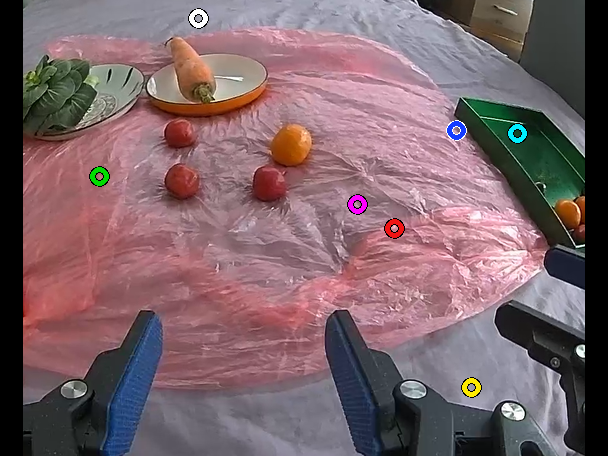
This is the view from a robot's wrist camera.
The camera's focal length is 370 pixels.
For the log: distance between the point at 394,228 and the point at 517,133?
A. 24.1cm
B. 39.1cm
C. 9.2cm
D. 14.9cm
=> B
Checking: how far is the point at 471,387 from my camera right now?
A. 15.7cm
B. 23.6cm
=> B
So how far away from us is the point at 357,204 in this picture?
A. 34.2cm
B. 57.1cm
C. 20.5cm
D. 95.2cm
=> A
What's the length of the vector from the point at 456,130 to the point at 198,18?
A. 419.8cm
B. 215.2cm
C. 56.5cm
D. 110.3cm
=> C
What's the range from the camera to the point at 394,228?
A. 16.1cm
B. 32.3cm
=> B
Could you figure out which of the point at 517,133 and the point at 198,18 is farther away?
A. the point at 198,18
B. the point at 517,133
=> A
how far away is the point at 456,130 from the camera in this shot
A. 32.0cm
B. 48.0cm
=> B
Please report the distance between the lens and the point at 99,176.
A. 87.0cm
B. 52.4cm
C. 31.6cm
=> C
